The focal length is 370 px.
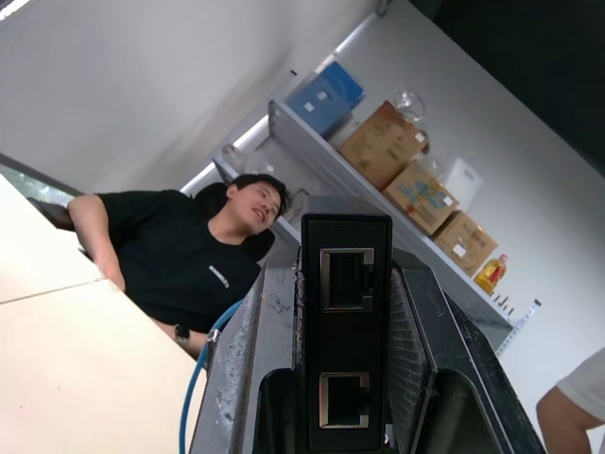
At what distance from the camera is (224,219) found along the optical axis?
3.710 ft

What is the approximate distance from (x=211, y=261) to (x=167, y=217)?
0.185 metres

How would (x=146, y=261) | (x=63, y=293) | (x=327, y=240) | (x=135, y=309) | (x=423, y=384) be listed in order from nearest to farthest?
(x=423, y=384)
(x=327, y=240)
(x=63, y=293)
(x=135, y=309)
(x=146, y=261)

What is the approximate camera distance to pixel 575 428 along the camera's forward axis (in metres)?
0.787

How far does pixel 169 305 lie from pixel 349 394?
1009mm

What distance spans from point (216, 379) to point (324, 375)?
0.101 feet

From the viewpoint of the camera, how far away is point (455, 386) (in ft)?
0.194

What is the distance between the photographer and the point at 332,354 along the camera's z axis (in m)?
0.083

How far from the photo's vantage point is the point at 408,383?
6.8cm

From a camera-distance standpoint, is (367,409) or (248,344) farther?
(367,409)

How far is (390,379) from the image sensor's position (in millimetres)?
80

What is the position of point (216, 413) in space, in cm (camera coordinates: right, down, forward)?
(-1.3, 2.8, 5.6)

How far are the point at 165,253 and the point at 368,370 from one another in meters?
1.040

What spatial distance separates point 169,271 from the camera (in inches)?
40.67

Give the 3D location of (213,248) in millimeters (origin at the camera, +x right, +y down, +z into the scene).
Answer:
(-260, 55, 1105)

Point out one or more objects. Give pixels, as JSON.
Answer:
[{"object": "box", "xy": [380, 147]}]

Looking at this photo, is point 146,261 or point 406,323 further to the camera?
point 146,261

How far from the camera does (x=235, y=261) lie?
44.33 inches
